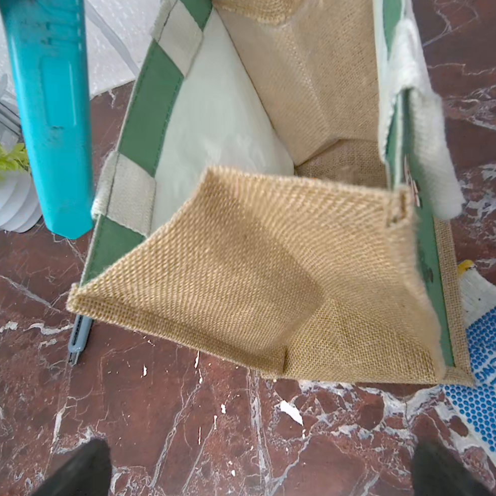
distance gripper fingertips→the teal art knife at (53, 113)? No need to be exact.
Roughly 0.15 m

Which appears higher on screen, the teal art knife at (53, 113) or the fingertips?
The teal art knife at (53, 113)

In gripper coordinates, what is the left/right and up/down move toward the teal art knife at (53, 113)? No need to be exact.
Left by 0.09 m; up by 0.07 m

